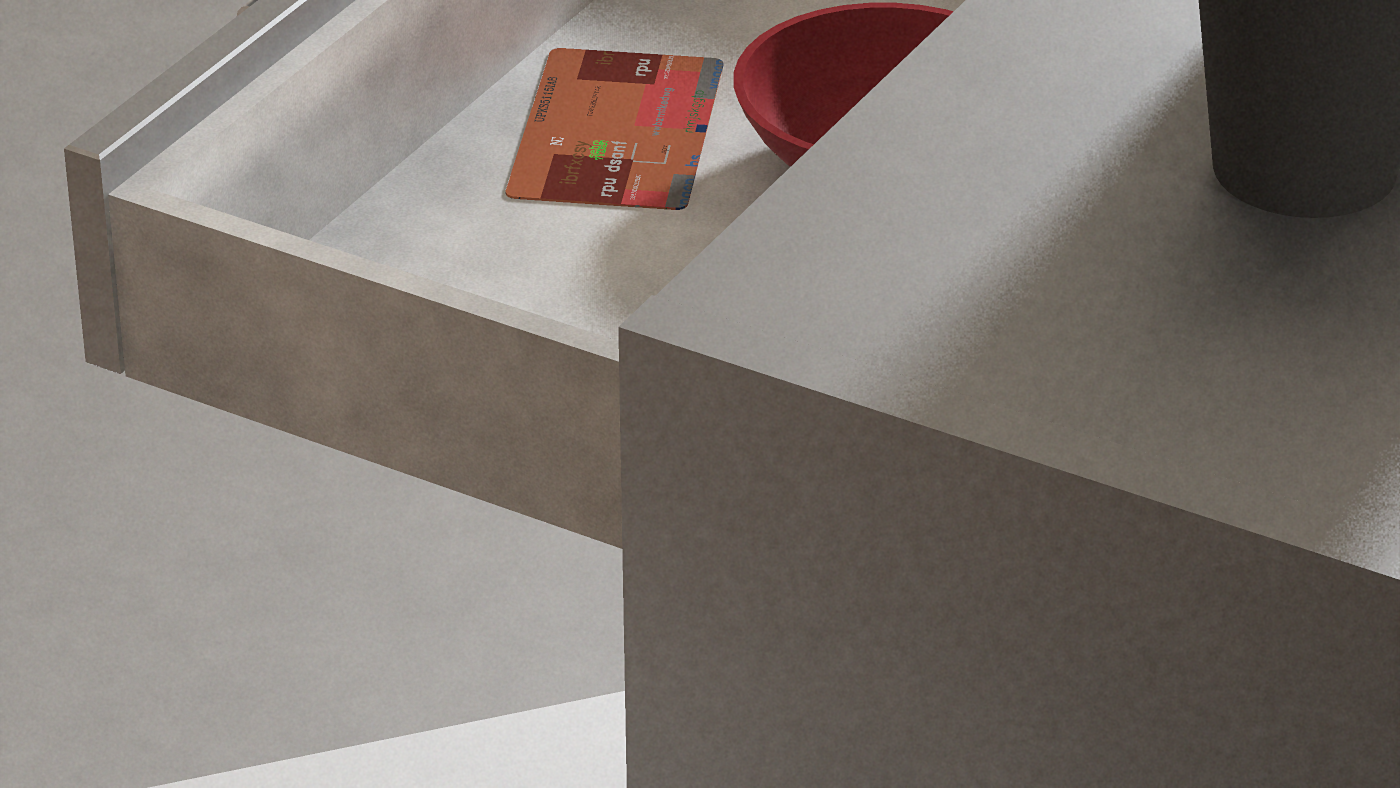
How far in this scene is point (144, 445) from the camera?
3.061 m

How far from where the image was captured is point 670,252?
1274 millimetres

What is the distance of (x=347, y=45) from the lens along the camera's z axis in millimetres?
1268

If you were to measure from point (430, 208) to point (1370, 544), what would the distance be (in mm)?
376

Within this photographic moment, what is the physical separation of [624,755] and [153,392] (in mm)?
1473

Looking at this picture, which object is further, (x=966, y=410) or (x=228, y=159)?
(x=228, y=159)

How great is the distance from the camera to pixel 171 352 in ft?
3.986

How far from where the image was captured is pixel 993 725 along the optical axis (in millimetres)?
1090

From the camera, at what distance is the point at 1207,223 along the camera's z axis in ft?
3.687

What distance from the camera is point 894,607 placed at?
42.78 inches

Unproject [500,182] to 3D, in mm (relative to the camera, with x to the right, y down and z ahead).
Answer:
(-59, -62, 1306)

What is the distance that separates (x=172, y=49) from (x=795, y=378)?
2.486 metres

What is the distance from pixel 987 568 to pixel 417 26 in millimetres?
318

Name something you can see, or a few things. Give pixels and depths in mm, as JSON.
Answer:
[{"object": "card", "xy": [616, 129], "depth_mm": 1328}]

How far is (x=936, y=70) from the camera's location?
118.6 centimetres

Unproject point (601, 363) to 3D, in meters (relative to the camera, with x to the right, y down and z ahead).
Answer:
(-0.025, -0.008, 1.133)

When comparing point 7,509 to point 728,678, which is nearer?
point 728,678

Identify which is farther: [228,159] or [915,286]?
[228,159]
